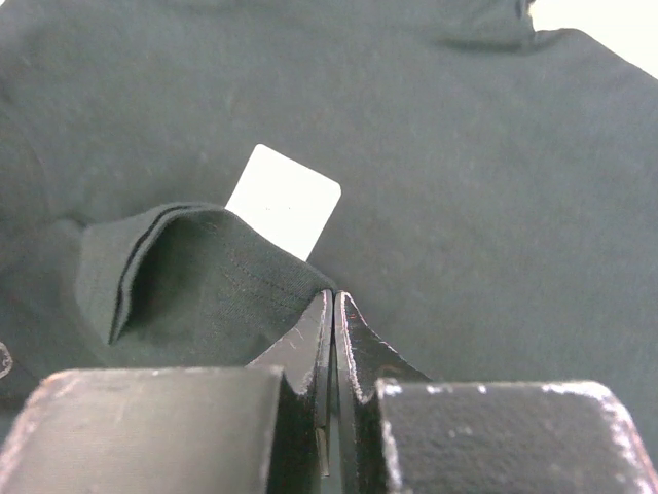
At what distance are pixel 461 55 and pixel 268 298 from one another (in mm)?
165

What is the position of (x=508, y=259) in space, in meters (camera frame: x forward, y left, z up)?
(0.222, -0.094, -0.004)

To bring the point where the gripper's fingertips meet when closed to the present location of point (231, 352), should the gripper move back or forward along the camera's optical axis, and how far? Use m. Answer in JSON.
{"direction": "forward", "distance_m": 0.038}

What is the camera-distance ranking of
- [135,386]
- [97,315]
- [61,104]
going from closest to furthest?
[135,386], [97,315], [61,104]

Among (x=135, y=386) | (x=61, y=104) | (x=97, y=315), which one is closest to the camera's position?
(x=135, y=386)

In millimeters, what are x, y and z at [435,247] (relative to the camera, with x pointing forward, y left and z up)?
(220, -53, 3)

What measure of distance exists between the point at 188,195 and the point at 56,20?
0.11 meters

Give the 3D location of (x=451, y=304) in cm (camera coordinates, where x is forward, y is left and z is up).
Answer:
(22.2, -6.3, -2.8)

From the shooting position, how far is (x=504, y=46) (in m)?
0.22

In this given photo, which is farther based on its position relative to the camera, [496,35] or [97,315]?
[496,35]

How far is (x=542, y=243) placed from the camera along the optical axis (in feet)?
0.73

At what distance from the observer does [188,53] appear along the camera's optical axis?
21.2 centimetres

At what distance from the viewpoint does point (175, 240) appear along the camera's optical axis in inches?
6.72

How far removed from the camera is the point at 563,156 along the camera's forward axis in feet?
0.72

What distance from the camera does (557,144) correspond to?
22.0cm

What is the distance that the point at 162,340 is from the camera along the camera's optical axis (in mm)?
194

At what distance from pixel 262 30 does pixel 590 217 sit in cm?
20.6

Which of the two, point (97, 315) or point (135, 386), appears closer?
point (135, 386)

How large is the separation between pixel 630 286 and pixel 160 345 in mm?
254

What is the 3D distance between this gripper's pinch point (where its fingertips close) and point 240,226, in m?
0.05

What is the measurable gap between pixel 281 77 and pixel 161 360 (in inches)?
6.20

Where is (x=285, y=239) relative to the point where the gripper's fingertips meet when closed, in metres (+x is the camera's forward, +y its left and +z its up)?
(0.068, 0.026, 0.025)

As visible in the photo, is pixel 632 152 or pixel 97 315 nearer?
pixel 97 315

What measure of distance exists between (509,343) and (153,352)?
188mm

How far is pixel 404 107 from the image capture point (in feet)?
0.71

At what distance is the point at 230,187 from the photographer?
216mm

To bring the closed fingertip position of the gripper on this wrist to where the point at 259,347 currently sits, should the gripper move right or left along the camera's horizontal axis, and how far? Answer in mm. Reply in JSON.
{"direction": "left", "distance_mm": 34}
